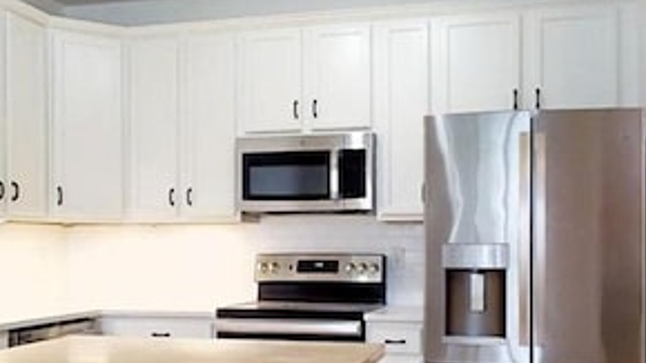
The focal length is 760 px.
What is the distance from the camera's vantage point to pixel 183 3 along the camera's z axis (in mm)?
4713

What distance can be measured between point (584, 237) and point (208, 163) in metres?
2.07

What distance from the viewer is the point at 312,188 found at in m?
3.97

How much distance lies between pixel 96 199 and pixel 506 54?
2312mm

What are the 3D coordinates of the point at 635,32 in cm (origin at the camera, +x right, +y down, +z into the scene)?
(150, -71, 364)

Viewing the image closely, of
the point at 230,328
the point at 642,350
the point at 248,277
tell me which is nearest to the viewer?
the point at 642,350

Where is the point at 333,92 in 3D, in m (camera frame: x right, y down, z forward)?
(0.06, -0.46, 4.06)

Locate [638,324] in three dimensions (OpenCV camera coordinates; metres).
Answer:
(1.30, 0.59, 3.04)

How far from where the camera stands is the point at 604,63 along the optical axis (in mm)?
3691

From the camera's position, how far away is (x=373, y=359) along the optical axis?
206 cm

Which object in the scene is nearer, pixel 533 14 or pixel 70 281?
pixel 533 14

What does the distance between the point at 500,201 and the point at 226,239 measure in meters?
1.82

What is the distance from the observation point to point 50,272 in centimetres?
446

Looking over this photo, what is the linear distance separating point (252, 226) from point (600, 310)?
206 cm

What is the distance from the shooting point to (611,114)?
313cm

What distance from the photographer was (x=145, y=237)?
4548mm

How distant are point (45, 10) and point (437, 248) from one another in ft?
9.49

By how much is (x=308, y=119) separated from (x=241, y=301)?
44.4 inches

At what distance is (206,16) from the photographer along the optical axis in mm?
4668

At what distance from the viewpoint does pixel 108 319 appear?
3.95 metres

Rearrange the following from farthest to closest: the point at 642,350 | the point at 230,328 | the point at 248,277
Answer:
1. the point at 248,277
2. the point at 230,328
3. the point at 642,350

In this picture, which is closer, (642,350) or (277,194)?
(642,350)

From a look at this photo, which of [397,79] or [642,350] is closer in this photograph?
[642,350]
